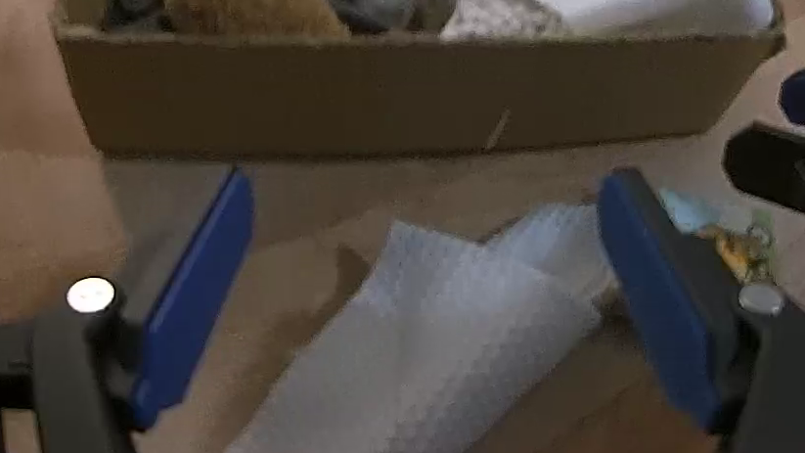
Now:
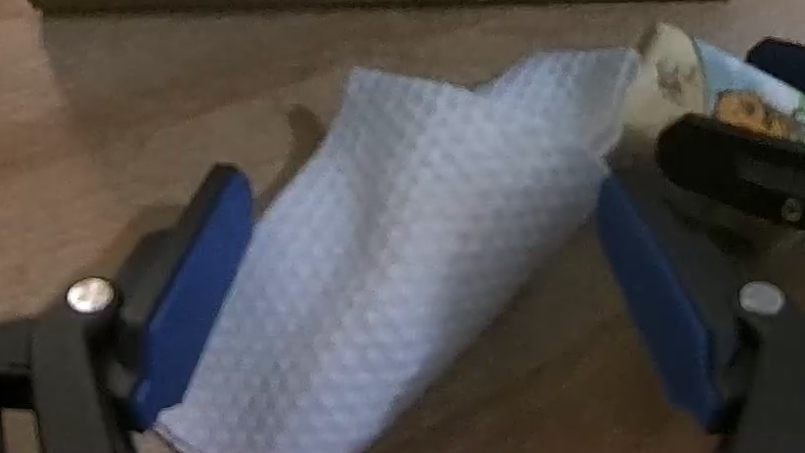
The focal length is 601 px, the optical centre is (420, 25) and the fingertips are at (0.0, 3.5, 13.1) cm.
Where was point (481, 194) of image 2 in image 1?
[492, 330]
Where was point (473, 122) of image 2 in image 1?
[489, 273]
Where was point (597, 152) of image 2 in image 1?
[587, 297]
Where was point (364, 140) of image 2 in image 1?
[401, 282]
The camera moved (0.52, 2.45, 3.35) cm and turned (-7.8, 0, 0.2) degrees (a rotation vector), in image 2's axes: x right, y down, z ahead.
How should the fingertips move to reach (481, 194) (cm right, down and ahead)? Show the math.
Match in image 1: (492, 330)
Lens distortion: too large to triangulate
Estimated depth ≈ 11.8 cm
Right of the camera = (x - centre x) · depth / focal length = (481 - 420) · 11.8 / 601 = 1.2 cm
Down from the camera = (y - centre y) · depth / focal length = (194 - 25) · 11.8 / 601 = 3.3 cm
Offset = (right, down, depth) - fingertips = (1.2, 3.3, 11.8) - (0.0, 3.5, 13.1) = (1.2, -0.2, -1.3) cm
Between the fingers? yes
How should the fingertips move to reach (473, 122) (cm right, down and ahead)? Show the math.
Match in image 1: (489, 273)
Lens distortion: too large to triangulate
Estimated depth ≈ 12.7 cm
Right of the camera = (x - centre x) · depth / focal length = (473 - 420) · 12.7 / 601 = 1.1 cm
Down from the camera = (y - centre y) · depth / focal length = (122 - 25) · 12.7 / 601 = 2.0 cm
Offset = (right, down, depth) - fingertips = (1.1, 2.0, 12.7) - (0.0, 3.5, 13.1) = (1.1, -1.5, -0.4) cm
Between the fingers? maybe
